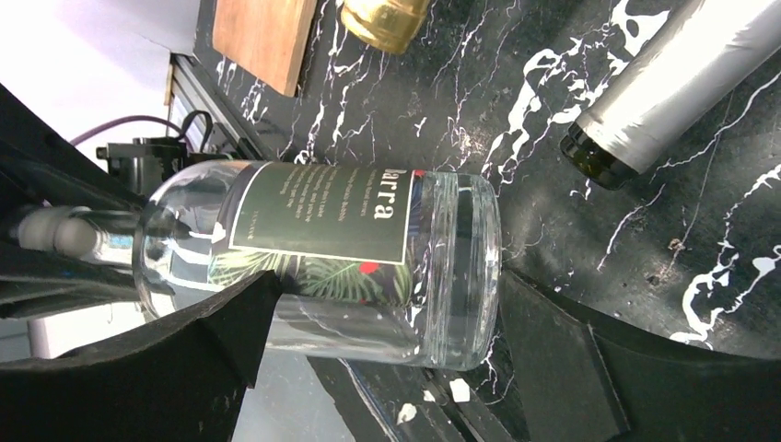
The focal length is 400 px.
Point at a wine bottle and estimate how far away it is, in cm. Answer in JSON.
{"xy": [716, 39], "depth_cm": 10.8}
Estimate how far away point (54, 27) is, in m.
0.577
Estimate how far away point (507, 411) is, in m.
0.268
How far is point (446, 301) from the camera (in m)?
0.142
